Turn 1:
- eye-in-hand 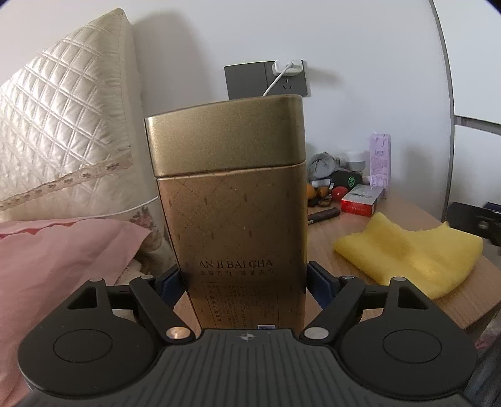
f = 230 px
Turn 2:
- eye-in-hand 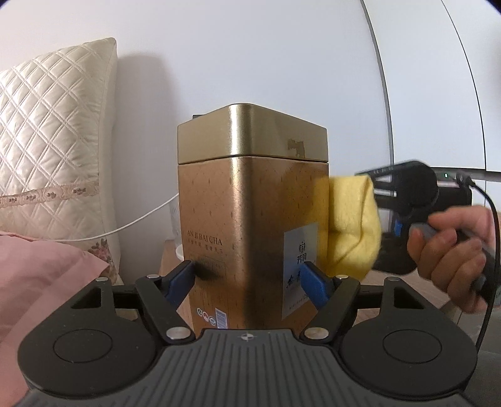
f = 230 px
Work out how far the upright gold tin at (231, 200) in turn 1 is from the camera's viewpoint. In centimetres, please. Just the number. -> 9.8
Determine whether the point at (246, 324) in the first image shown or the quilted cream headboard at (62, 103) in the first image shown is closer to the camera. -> point at (246, 324) in the first image shown
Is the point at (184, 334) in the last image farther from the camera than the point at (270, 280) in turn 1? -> No.
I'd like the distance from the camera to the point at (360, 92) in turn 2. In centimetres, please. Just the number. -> 56.2
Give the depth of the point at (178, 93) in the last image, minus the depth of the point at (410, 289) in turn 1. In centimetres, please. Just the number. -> 39.1
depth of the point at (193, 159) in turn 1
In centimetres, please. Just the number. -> 9.5
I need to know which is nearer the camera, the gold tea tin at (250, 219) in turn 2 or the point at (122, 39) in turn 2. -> gold tea tin at (250, 219) in turn 2
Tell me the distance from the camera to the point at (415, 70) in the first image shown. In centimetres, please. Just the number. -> 39.9
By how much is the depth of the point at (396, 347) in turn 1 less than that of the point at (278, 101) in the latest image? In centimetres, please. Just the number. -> 47.8
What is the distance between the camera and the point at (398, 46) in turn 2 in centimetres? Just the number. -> 51.1
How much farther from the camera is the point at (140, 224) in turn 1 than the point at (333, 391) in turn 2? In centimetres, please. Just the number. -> 40.2
